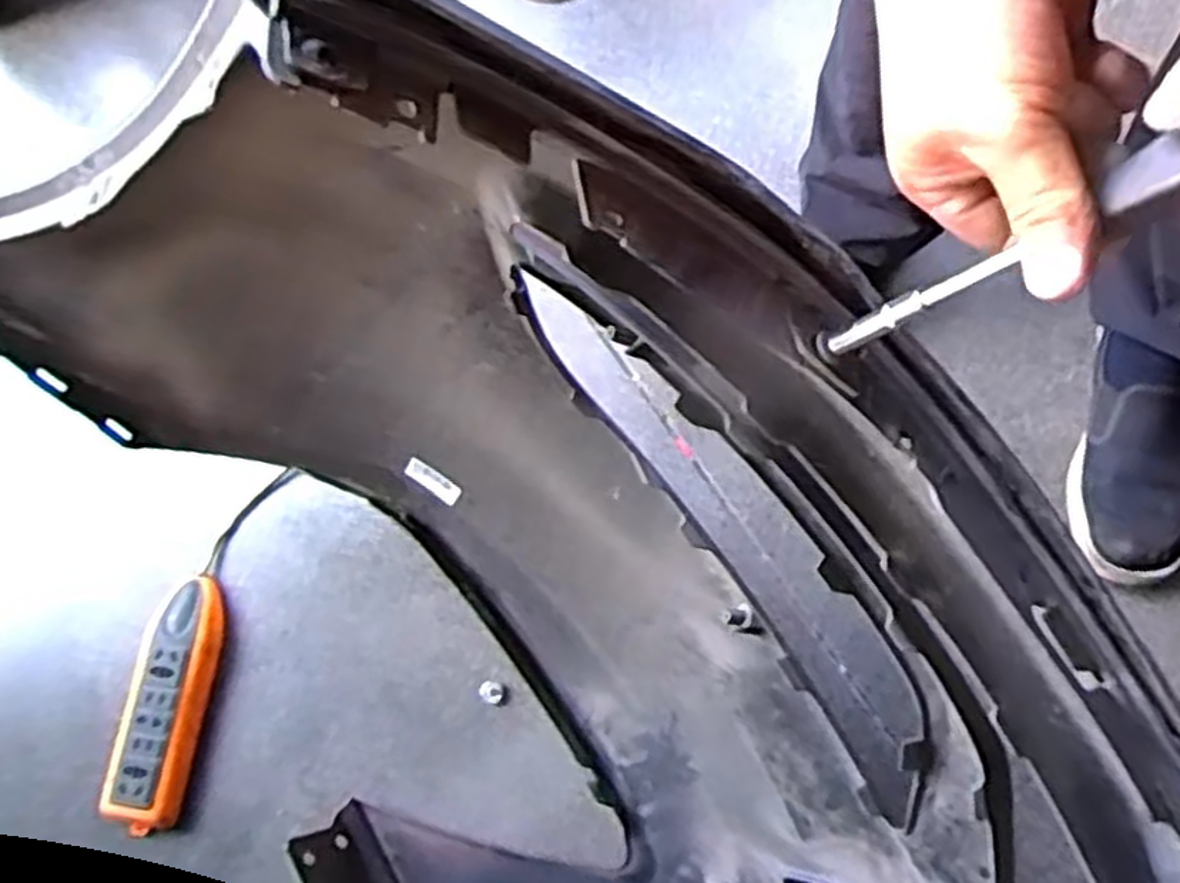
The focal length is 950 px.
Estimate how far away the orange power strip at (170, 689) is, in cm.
93.5
